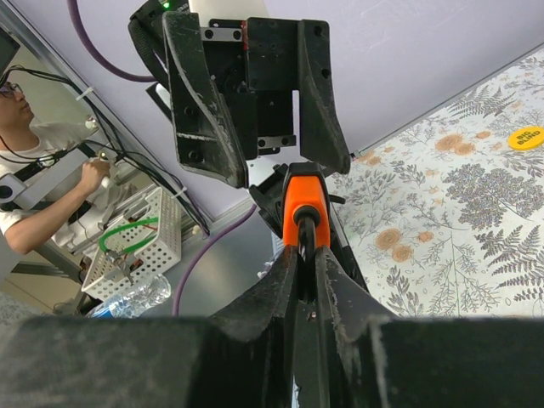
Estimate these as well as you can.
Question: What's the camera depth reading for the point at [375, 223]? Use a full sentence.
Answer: Judging by eye, the point at [375, 223] is 55.7 cm from the camera.

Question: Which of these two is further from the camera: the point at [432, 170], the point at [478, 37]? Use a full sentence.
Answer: Depth comparison of the point at [432, 170] and the point at [478, 37]: the farther is the point at [478, 37].

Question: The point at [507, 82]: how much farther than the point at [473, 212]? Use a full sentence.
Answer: Seen from the camera, the point at [507, 82] lies further off than the point at [473, 212] by about 17.0 cm.

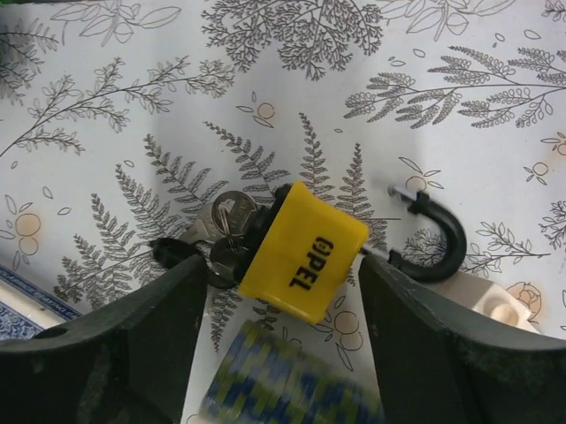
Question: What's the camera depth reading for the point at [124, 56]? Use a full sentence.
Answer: Judging by eye, the point at [124, 56] is 18.0 cm from the camera.

